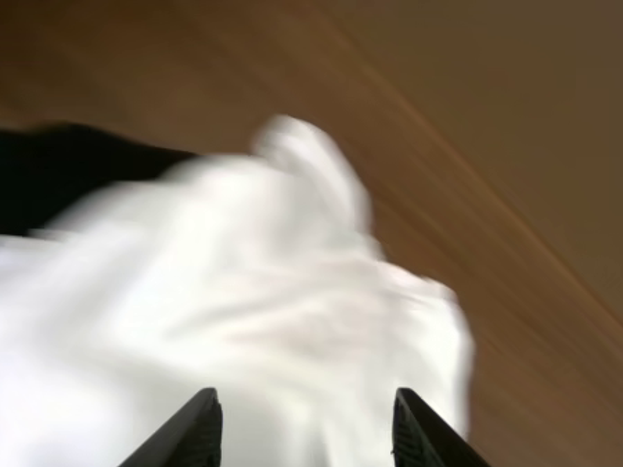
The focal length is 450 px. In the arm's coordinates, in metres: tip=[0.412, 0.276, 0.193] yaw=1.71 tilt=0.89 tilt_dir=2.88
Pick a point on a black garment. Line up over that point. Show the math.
Black garment: at (35, 171)
Where the gripper would land: (160, 407)
Offset right in the image ≈ -0.093 m
Offset up in the image ≈ 0.138 m
Image right, in the arm's axes = (cos(yaw), sin(yaw)) = (cos(1.71), sin(1.71)) = (-0.139, 0.990)
Image up, in the arm's axes = (-sin(yaw), cos(yaw)) = (-0.990, -0.139)
Move = offset right × image right + offset up × image up = -0.093 × (-0.139, 0.990) + 0.138 × (-0.990, -0.139) = (-0.124, -0.111) m
New position = tip + move = (0.412, 0.276) + (-0.124, -0.111) = (0.288, 0.165) m
Distance to move = √((-0.124)² + (-0.111)²) = 0.166 m
Lined up already (within 0.02 m)? 0.166 ≥ 0.02, so no
